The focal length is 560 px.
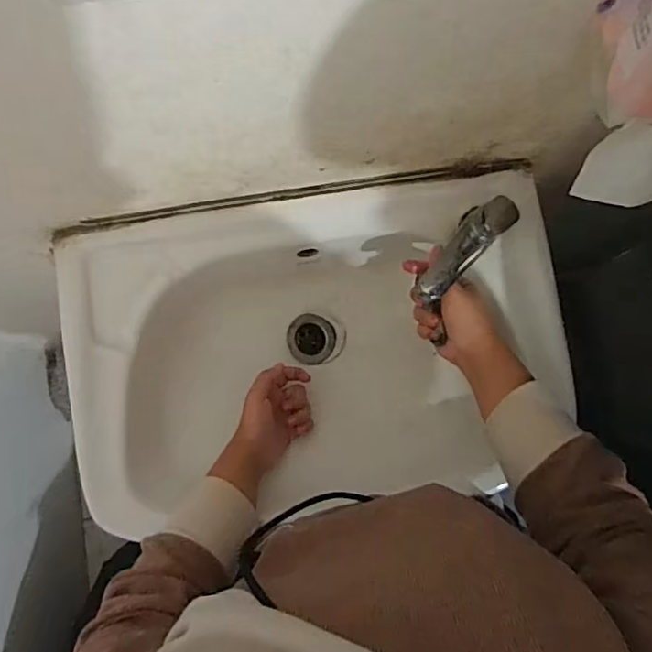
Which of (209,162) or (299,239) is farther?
(299,239)

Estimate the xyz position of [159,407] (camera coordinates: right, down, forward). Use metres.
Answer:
(-0.191, 0.093, 0.653)

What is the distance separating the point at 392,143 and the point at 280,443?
0.344 meters

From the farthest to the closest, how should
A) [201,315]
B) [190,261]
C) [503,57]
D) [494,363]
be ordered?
[201,315] > [190,261] > [494,363] > [503,57]

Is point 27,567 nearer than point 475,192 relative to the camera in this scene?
No

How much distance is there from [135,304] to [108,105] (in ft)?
0.824

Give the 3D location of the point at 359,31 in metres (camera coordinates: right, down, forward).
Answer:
(0.021, -0.181, 0.338)

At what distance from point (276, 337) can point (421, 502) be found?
368 mm

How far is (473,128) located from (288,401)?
354mm

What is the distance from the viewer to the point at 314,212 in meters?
0.604

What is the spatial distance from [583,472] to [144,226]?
1.532ft

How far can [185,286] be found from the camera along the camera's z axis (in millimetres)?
665

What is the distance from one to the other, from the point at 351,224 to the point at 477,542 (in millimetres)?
361

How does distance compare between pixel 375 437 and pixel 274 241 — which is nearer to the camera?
pixel 274 241

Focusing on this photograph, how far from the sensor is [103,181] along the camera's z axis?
1.630ft

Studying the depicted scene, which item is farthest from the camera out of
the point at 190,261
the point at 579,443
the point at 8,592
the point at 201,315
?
the point at 8,592

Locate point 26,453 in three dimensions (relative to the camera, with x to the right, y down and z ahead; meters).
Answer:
(-0.594, 0.253, 1.136)

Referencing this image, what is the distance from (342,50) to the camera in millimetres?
354

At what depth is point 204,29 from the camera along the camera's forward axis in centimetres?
31.6

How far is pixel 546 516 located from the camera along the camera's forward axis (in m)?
0.443

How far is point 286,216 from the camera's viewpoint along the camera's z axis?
1.982ft

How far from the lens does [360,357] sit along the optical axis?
717mm

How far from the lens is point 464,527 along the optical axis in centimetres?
36.6
